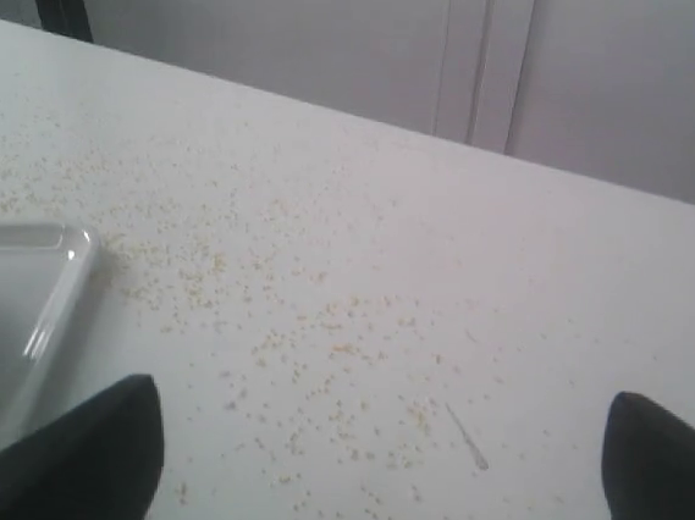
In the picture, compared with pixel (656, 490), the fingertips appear higher.
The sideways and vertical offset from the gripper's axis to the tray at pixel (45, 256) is 7.9 inches left and 1.8 inches down.
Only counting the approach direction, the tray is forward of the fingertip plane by 9.5 inches.
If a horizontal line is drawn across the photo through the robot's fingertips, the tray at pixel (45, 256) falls above it.
